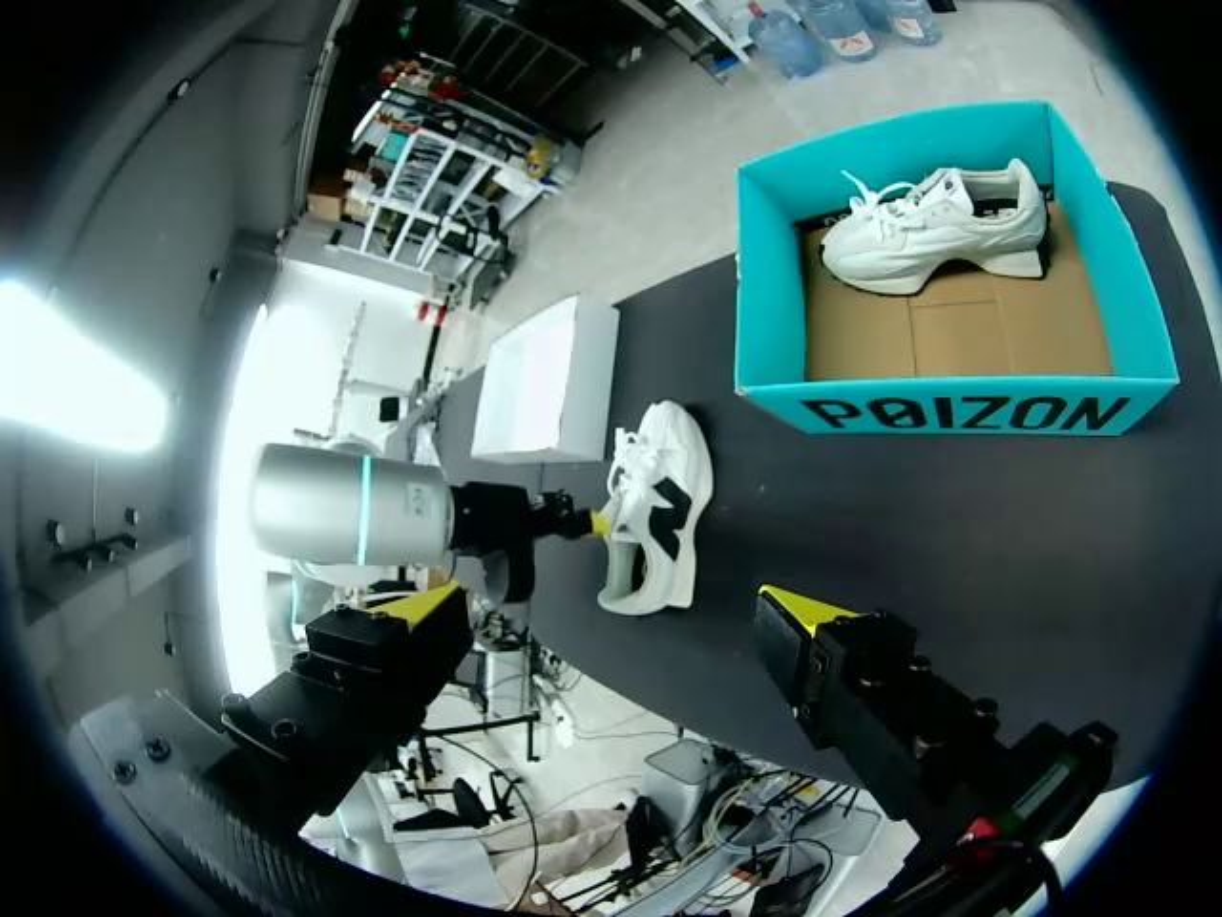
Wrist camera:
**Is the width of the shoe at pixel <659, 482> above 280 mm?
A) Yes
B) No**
B

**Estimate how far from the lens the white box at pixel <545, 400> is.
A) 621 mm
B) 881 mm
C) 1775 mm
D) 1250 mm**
B

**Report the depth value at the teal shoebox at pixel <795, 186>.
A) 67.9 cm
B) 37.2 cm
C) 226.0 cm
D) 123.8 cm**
B

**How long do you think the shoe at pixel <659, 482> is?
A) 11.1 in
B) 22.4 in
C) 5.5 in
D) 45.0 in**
A

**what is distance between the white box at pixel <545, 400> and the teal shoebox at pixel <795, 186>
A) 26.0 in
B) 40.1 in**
A

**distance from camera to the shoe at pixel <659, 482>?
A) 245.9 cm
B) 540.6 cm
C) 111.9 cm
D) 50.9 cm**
D

